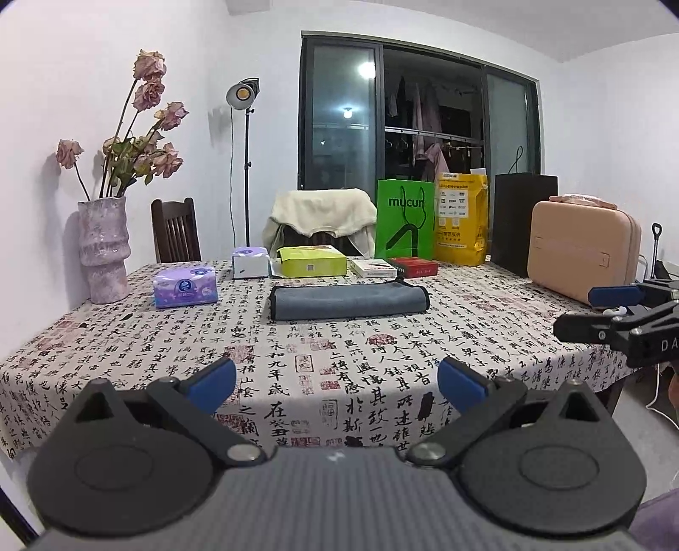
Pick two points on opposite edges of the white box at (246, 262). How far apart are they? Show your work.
Actual size ≈ 10.0 cm
Edge pixels: (231, 263), (268, 262)
Size in pixels = √((268 − 231)² + (263 − 262)²) = 37 px
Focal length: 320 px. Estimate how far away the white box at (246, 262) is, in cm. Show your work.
Depth = focal length × actual size / size in pixels = 320 × 10.0 / 37 = 86.5 cm
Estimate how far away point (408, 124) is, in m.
3.447
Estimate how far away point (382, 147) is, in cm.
243.4
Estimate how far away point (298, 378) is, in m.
0.376
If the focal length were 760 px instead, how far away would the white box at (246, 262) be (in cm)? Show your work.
Depth = focal length × actual size / size in pixels = 760 × 10.0 / 37 = 205.4 cm
